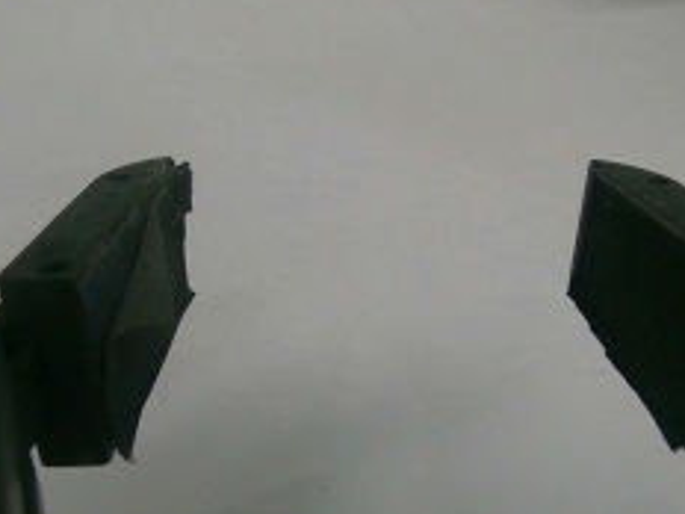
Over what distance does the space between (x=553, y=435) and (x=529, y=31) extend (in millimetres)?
197

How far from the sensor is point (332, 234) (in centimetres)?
17.8

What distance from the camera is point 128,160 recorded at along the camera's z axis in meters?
0.185

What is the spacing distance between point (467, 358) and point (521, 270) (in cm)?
3.7

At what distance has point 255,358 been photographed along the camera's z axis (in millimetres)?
148

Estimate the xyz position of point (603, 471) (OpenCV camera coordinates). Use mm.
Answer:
(58, 48, 143)

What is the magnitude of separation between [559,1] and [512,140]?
0.128 metres

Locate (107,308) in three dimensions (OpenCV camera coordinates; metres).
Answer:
(-0.029, 0.006, 0.079)

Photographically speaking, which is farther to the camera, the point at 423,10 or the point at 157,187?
the point at 423,10

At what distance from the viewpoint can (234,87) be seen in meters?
0.217

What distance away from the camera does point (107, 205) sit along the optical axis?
88 mm

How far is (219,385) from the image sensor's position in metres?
0.142

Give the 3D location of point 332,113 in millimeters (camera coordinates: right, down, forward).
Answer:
(-4, -49, 216)

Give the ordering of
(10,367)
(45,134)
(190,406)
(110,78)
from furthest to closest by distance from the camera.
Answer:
(110,78) → (45,134) → (190,406) → (10,367)

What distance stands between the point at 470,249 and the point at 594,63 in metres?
0.139

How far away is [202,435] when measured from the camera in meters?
0.133

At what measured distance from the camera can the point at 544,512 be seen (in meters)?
0.134

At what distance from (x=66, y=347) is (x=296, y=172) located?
125 millimetres

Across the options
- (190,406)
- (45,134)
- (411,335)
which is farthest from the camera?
(45,134)

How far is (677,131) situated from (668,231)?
0.612 feet

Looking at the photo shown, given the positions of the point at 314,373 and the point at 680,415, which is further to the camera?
the point at 314,373

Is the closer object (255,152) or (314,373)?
(314,373)

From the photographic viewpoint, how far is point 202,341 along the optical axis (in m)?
0.149
